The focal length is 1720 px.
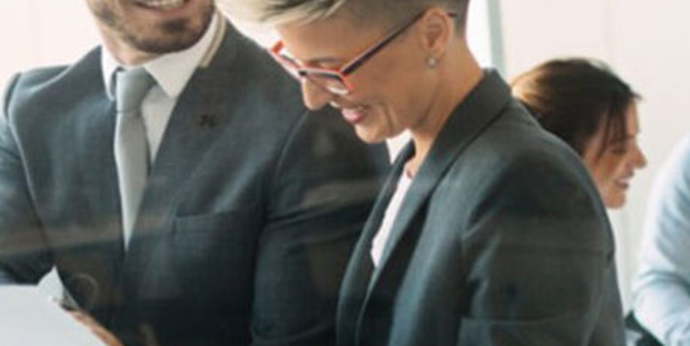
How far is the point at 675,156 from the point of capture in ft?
7.82

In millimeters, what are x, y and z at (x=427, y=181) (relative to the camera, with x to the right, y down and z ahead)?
(66, 7, 1383)

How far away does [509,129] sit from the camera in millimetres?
1401

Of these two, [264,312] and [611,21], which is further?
[611,21]

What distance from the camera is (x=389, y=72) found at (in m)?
1.37

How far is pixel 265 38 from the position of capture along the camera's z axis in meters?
1.36

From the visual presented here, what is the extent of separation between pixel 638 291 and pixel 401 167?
843 mm

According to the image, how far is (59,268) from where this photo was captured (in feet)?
4.40

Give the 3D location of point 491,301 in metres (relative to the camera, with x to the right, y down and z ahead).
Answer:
(0.12, 0.10, 1.38)

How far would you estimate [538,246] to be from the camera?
138cm

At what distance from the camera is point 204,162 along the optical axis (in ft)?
4.42

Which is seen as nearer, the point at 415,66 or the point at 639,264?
the point at 415,66

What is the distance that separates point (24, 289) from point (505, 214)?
0.38 metres

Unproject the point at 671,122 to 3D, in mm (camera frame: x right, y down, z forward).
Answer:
(448, -70, 2336)

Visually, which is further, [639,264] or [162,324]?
[639,264]

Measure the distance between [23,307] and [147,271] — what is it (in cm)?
12

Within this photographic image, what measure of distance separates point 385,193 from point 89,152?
0.24 metres

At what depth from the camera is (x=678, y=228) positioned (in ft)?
8.03

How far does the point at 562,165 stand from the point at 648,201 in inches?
32.2

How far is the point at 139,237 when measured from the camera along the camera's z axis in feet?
4.45

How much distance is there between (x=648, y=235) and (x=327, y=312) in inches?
37.8
